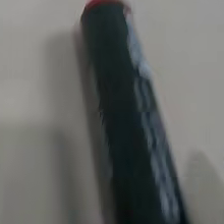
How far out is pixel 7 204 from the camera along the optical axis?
0.106m

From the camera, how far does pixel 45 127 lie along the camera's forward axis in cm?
12.3

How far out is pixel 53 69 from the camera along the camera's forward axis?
13.5cm

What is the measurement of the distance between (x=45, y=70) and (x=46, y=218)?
0.052m

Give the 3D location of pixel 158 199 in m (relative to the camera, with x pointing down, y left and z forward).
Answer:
(0.021, -0.011, 0.097)

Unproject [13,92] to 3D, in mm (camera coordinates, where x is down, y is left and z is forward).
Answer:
(-6, 32, 127)

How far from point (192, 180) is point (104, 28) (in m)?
0.054

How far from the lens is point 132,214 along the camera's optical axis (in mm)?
96

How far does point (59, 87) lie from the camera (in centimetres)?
13.2

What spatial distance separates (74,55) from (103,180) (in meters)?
0.049

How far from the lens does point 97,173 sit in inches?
4.54

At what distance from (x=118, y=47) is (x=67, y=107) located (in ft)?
0.081

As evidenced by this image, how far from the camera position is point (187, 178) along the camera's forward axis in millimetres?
117

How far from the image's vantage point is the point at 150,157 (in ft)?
0.339

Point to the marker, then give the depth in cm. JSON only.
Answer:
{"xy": [136, 178], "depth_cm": 10.0}
